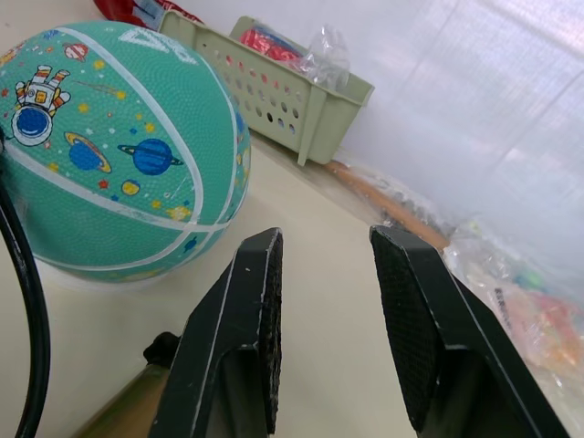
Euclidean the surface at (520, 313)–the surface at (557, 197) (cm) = 31.5
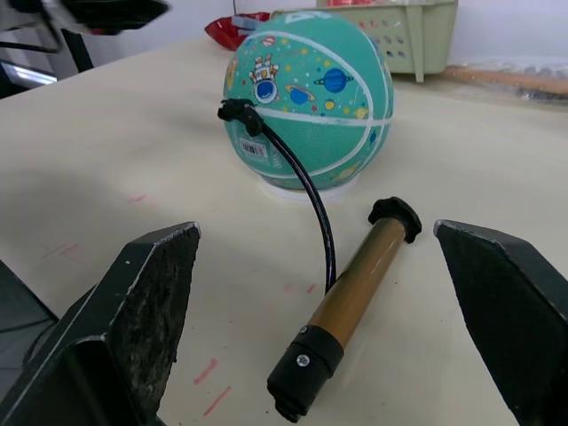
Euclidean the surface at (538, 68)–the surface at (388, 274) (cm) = 47.2
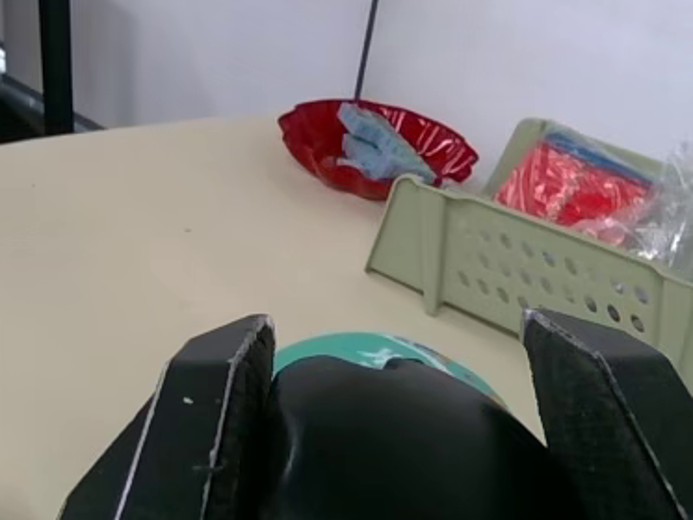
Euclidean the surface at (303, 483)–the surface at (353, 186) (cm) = 71.2
